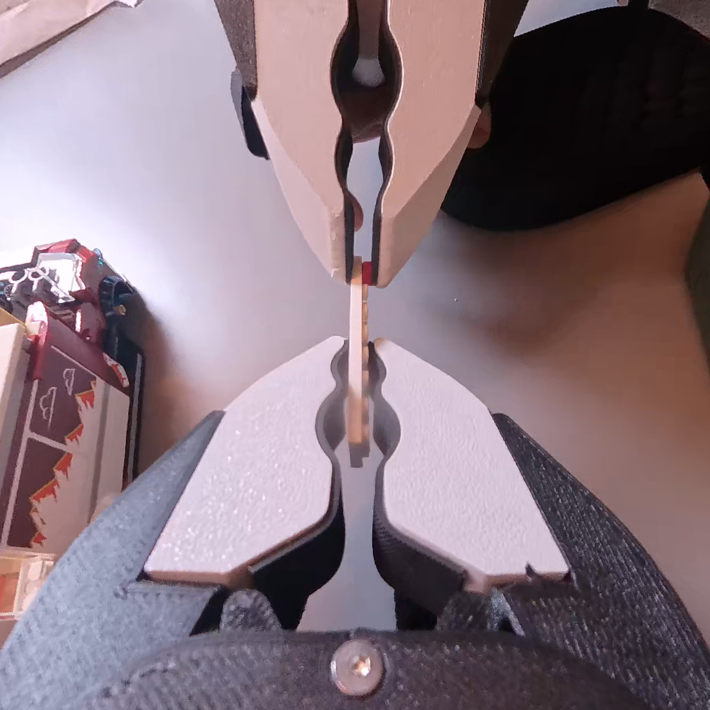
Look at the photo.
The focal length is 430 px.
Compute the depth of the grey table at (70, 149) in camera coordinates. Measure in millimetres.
290

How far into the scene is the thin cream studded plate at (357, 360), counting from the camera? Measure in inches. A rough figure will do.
5

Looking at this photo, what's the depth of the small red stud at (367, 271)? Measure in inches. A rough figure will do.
5

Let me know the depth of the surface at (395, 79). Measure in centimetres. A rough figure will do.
13

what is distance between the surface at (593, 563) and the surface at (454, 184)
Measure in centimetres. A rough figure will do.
19

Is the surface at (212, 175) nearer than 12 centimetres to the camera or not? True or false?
false

